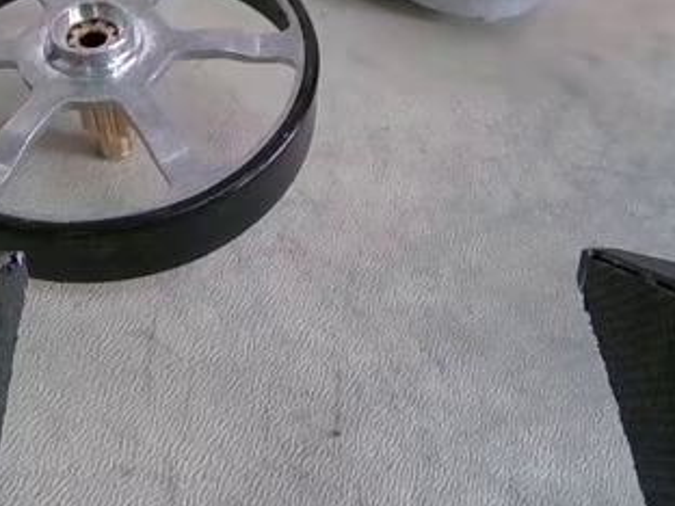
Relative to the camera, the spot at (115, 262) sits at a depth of 5.6 inches.
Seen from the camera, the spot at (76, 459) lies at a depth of 5.2 inches.
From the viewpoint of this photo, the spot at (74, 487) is 5.1 inches away.
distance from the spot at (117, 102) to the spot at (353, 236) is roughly 2.4 inches
